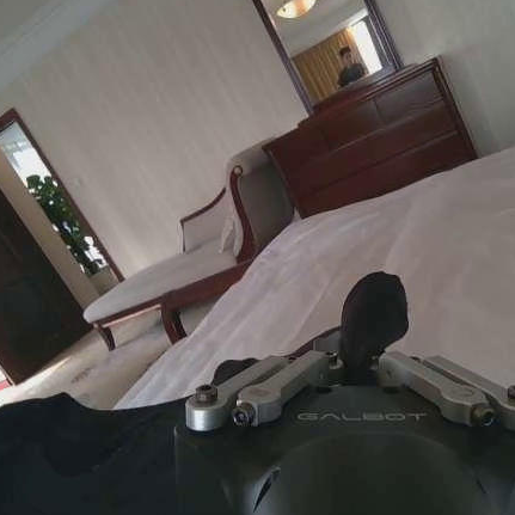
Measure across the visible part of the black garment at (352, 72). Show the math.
Real size ~ 18.6 cm
Opposite edges: (338, 80), (364, 67)
Size in pixels = sqrt((364 - 338)**2 + (80 - 67)**2) = 29 px
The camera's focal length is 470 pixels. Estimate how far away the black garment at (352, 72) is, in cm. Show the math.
Depth = focal length * real size / size in pixels = 470 * 18.6 / 29 = 301.4 cm
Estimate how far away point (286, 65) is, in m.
3.111
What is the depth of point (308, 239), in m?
1.212
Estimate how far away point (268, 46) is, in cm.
316.7
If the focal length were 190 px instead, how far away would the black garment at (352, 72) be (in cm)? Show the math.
Depth = focal length * real size / size in pixels = 190 * 18.6 / 29 = 121.9 cm
